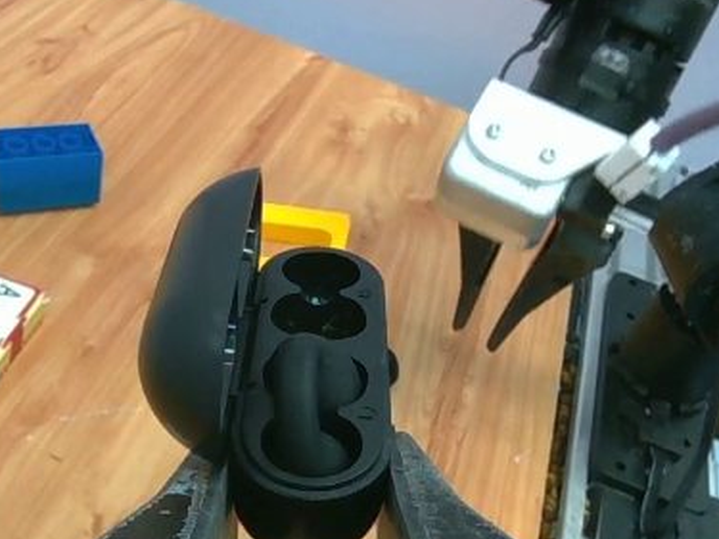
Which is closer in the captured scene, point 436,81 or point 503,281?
point 503,281

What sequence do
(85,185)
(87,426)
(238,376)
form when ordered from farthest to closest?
(85,185), (87,426), (238,376)

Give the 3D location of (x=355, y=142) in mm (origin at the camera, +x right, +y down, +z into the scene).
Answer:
(-4, -98, 668)

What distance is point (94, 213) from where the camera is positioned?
1.718 feet

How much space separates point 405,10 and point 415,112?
0.346ft

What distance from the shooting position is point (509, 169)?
0.938 feet

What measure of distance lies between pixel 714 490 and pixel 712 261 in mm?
145

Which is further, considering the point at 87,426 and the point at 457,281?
the point at 457,281

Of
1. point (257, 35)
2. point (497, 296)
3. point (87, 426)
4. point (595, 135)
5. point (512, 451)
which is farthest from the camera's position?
point (257, 35)

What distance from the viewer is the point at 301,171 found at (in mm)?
621

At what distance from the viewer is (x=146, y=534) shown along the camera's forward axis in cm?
9.1

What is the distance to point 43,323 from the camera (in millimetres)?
446

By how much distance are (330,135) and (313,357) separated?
55.8 cm

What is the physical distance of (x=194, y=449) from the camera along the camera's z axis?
11.5 centimetres

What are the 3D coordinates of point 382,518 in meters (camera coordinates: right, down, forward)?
(0.003, 0.037, 0.121)

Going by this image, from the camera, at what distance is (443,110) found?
747mm

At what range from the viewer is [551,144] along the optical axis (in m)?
0.29

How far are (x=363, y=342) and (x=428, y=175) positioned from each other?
1.754ft

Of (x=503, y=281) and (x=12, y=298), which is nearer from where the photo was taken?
(x=12, y=298)

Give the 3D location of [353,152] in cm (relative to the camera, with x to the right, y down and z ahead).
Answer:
(-0.6, -9.0, 65.8)

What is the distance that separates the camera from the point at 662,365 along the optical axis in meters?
0.51

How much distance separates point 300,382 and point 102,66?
59.2 cm

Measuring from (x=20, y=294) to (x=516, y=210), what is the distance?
0.899 ft
